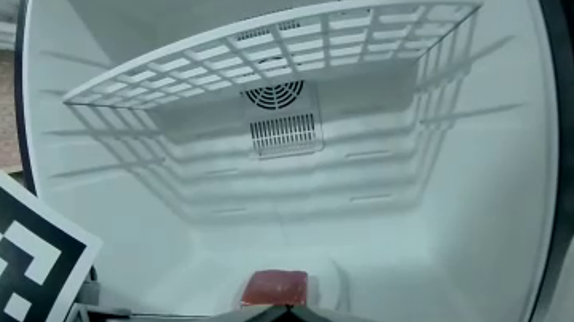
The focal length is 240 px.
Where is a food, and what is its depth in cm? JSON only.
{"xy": [275, 287], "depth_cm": 23.5}
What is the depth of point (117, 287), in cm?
21.8
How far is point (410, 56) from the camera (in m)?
0.223
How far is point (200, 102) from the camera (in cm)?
31.6
